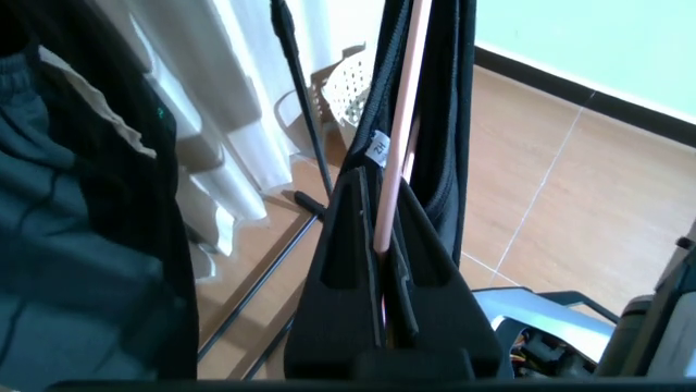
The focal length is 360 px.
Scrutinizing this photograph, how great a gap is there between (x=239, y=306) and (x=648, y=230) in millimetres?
1375

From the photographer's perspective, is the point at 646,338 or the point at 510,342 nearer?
the point at 646,338

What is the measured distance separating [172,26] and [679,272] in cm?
89.2

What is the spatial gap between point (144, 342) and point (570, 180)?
4.496 feet

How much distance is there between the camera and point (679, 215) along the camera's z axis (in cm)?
116.3

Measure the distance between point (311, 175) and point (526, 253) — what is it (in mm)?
806

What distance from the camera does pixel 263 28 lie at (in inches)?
36.77

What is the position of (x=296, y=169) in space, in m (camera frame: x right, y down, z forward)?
(-0.193, -0.111, 1.413)

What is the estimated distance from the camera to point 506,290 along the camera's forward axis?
885mm

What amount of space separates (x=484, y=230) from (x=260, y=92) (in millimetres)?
857

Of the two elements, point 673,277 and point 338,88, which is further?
point 338,88

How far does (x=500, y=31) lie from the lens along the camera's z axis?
1.398 meters

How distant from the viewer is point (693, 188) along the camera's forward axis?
1.203 metres

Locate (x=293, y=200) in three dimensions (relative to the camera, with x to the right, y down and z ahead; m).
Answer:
(-0.197, 0.014, 1.352)

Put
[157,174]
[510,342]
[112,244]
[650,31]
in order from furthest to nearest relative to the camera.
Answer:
[650,31]
[510,342]
[157,174]
[112,244]

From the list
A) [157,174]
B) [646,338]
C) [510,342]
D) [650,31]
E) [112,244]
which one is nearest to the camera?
[646,338]

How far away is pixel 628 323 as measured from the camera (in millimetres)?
380

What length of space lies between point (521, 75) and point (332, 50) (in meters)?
0.829

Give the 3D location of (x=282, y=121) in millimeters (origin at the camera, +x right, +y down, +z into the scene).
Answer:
(-218, -264, 1238)

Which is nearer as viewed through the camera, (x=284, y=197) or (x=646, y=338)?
(x=646, y=338)

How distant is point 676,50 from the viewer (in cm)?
111.9

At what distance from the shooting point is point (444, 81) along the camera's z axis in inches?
6.56

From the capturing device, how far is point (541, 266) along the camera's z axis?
3.700 feet
